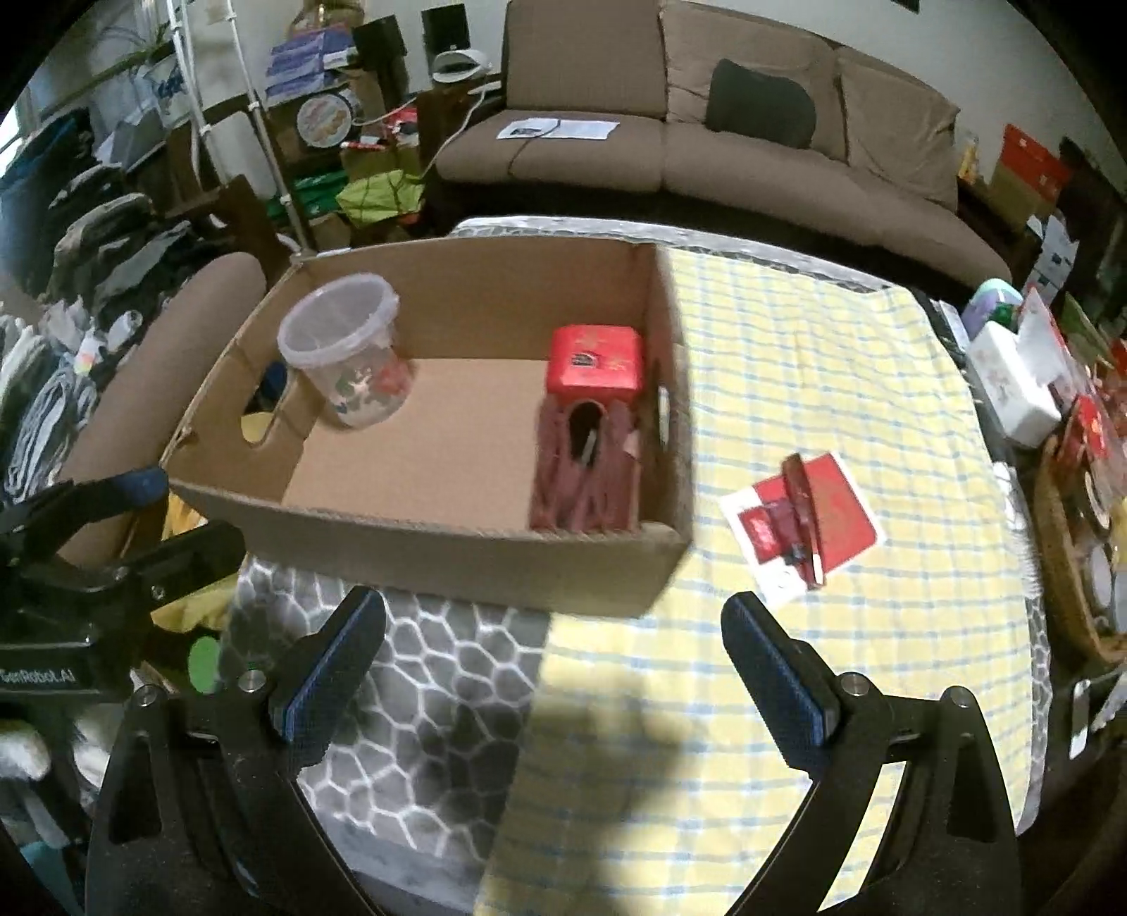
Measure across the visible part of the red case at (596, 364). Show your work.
Actual size ~ 7.4 cm
Opposite edges: (549, 362), (643, 367)
Size in pixels = sqrt((643 - 549)**2 + (367 - 362)**2) = 94 px
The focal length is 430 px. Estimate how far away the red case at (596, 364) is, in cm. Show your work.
Depth = focal length * actual size / size in pixels = 430 * 7.4 / 94 = 33.9 cm
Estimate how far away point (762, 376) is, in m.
0.40
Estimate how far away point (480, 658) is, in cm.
27.6
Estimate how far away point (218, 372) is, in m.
0.25
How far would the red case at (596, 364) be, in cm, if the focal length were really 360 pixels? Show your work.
Depth = focal length * actual size / size in pixels = 360 * 7.4 / 94 = 28.3 cm
